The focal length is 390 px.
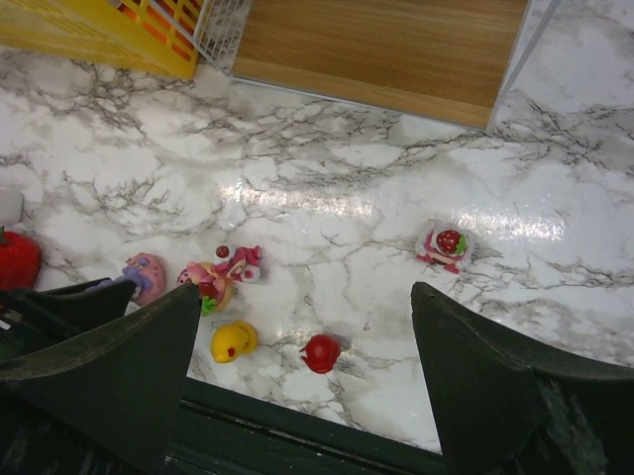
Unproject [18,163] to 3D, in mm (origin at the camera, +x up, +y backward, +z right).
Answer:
(109, -553, -434)

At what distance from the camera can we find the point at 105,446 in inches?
3.28

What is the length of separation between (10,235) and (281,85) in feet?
1.354

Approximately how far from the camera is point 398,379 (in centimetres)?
40.1

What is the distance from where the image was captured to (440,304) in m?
0.114

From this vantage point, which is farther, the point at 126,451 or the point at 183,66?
the point at 183,66

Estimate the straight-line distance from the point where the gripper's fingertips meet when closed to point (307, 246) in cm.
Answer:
28.4

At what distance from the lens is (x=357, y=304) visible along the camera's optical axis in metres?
0.416

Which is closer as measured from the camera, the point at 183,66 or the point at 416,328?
the point at 416,328

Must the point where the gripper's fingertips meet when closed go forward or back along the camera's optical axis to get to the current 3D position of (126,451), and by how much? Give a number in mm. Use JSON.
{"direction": "back", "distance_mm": 57}

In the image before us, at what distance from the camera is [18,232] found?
0.546 m

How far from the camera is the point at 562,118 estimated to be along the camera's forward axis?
1.216 ft

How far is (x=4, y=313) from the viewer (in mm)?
305

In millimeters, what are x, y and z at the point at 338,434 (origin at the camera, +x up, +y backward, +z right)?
(-211, -418, 20)

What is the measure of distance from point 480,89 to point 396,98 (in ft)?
0.268

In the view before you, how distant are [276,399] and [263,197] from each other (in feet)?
0.752

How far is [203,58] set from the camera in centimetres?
47.8

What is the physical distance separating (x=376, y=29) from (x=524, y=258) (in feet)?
0.919

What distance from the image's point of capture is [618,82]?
0.359 meters

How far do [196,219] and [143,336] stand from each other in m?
0.387

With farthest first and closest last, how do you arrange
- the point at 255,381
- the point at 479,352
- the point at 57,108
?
the point at 57,108
the point at 255,381
the point at 479,352

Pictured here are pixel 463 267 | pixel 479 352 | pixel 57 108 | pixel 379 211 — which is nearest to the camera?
pixel 479 352

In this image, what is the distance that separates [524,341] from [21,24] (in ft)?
1.724

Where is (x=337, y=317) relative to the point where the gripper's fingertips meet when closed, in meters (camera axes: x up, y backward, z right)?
(-0.064, -0.272, 0.025)

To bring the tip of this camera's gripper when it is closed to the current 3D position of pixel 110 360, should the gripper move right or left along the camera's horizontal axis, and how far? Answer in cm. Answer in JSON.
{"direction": "left", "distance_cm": 4.0}

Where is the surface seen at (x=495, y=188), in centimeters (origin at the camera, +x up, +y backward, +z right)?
(5.1, -38.4, 17.5)

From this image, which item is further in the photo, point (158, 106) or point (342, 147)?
point (158, 106)
